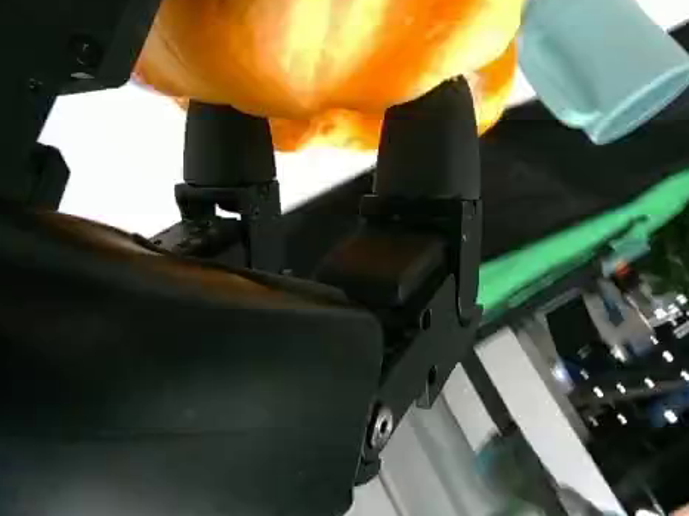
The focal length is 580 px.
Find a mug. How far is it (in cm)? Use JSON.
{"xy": [605, 58], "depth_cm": 34.9}
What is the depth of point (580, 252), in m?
0.989
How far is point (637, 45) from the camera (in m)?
0.346
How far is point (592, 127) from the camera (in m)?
0.362
